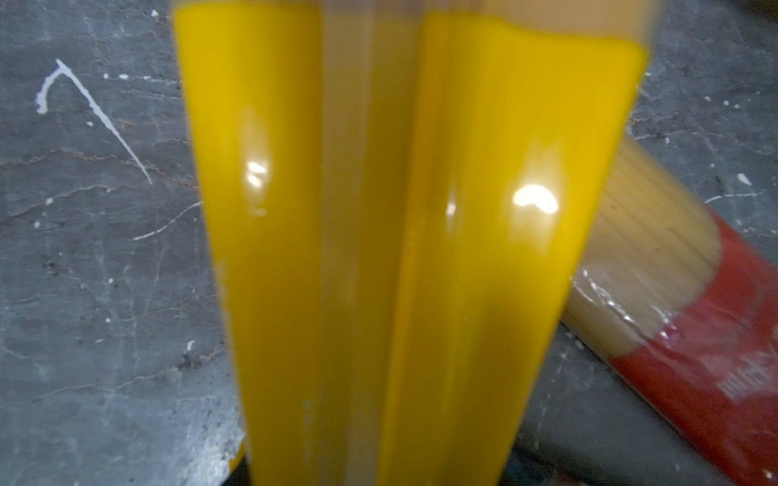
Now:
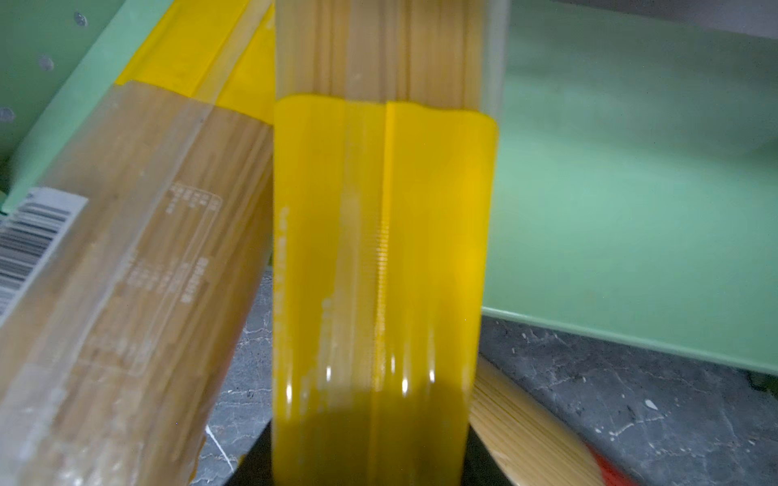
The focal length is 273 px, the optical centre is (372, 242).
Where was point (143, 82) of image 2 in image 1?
out of view
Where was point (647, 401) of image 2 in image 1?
[740, 175]
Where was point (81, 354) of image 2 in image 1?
out of view
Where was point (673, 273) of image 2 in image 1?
out of view
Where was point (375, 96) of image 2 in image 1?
moved
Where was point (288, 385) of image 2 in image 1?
moved
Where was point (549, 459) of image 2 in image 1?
[641, 182]
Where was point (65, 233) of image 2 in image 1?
out of view
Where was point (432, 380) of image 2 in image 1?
moved
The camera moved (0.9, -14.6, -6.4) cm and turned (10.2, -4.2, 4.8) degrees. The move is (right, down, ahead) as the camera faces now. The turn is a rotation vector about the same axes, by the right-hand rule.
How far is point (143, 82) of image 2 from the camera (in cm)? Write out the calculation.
Match in image 1: out of view, so can't triangulate
Depth ≈ 10.1 cm
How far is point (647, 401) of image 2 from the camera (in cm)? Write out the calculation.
Match in image 1: (740, 175)
Lens distortion: small, but non-square pixels can throw off triangulation
Depth ≈ 21.5 cm
